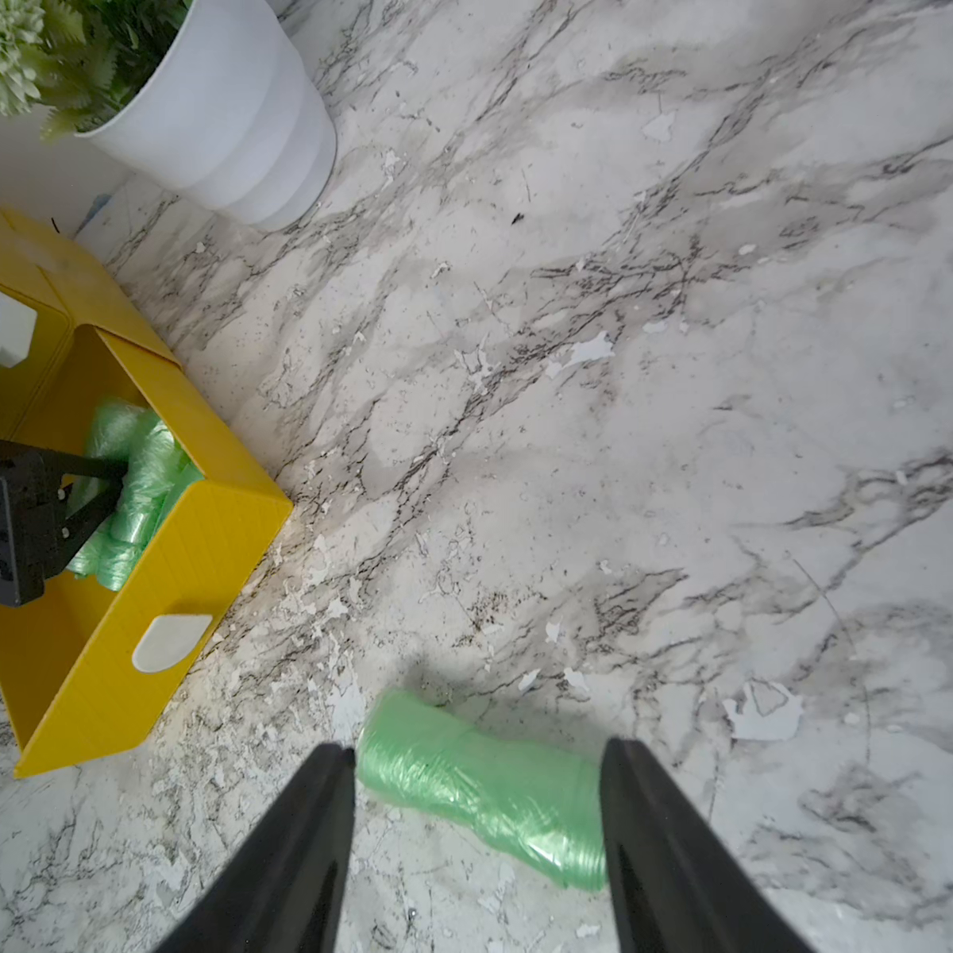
Q: Distance from the jaw tips to the pulled-out yellow plastic drawer at x=183, y=562 along the approach axis (inches)? No need to be exact. Tell me briefly.
A: 7 inches or so.
Q: State the lateral offset of the pulled-out yellow plastic drawer at x=183, y=562 with respect to the gripper tips. Measure in inches. No need to be exact. Tell me briefly.
A: 6 inches to the left or so.
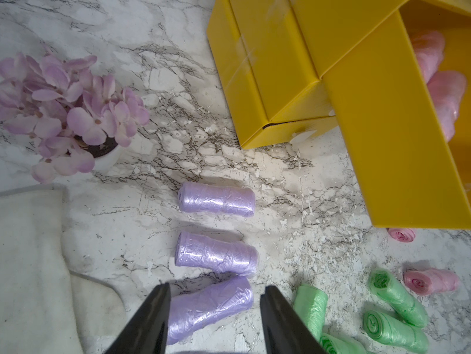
Q: Distance from the jaw tips to the purple roll along the approach axis (inches)? No need to be exact. Tell me briefly.
A: 3 inches or so.
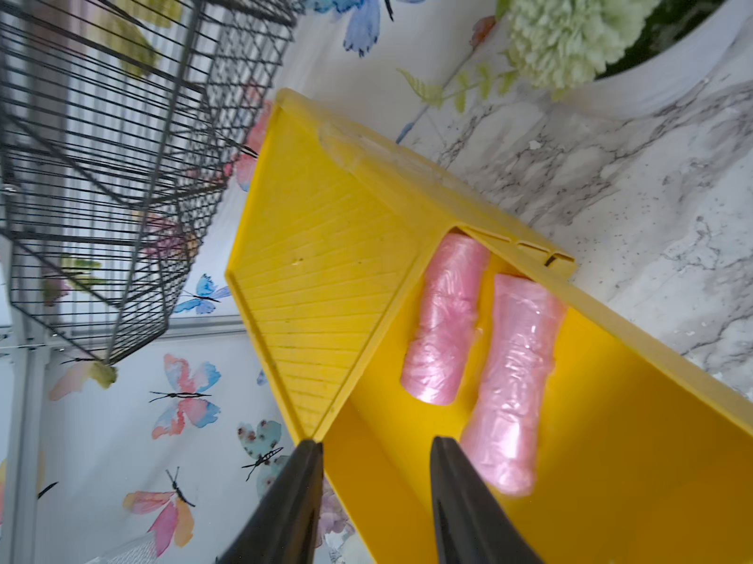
Q: Distance from the jaw tips to the green plant along the approach axis (inches)? No need to be exact. Tell me briefly.
A: 5 inches or so.
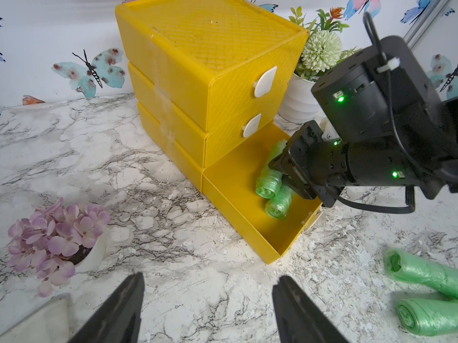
Q: Distance from the jaw tips to the yellow chest at x=196, y=40 along the approach axis (inches)? No need to be exact. Tell me briefly.
A: 9 inches or so.
